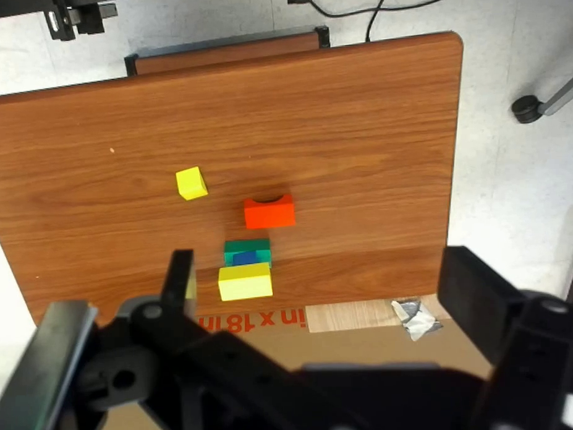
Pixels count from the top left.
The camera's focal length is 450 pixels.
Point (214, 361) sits 87 mm from the camera.
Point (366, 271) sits 626 mm from the camera.
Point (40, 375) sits 86 mm from the camera.
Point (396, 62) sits 505 mm from the camera.
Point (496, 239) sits 1515 mm from the camera.
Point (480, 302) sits 141 mm from the camera.
